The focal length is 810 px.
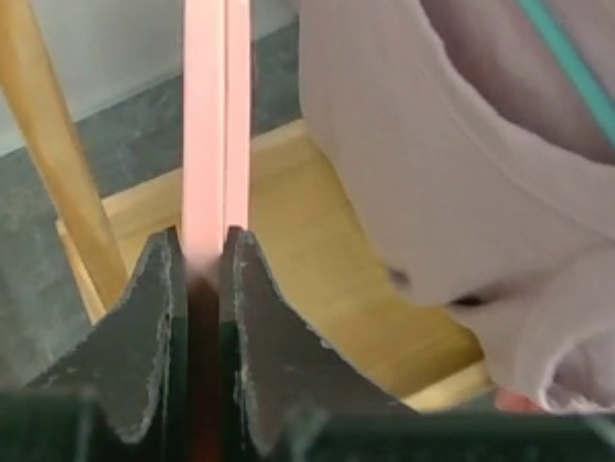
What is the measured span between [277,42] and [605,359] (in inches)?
18.14

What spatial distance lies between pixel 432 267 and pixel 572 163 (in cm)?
18.3

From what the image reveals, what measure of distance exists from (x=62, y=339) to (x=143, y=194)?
126 mm

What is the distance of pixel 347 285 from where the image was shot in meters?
0.64

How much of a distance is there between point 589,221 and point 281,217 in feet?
1.33

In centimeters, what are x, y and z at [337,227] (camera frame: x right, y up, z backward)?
(2.2, 0.3, -65.4)

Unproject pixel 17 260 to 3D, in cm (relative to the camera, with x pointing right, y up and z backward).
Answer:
(-23.2, -2.5, -63.1)

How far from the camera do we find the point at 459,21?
312 millimetres

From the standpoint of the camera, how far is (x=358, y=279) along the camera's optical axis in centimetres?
64.0

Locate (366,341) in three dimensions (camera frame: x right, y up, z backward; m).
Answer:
(0.042, -0.081, -0.621)

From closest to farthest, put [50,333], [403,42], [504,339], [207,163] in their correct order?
[207,163]
[403,42]
[504,339]
[50,333]

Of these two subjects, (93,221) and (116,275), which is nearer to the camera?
(93,221)

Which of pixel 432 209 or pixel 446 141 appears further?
pixel 432 209

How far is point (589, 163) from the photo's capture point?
25.3cm

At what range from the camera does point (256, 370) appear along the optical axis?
0.09m

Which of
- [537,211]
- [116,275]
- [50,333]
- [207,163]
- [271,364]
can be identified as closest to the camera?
[271,364]

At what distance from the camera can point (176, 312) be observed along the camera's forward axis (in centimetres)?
10.4

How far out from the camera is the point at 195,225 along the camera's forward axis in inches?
4.87

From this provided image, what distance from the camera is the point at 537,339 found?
13.89 inches

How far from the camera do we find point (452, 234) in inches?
15.23

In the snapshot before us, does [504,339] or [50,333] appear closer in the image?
[504,339]

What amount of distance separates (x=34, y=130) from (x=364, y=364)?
0.41 m

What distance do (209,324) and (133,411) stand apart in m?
0.03
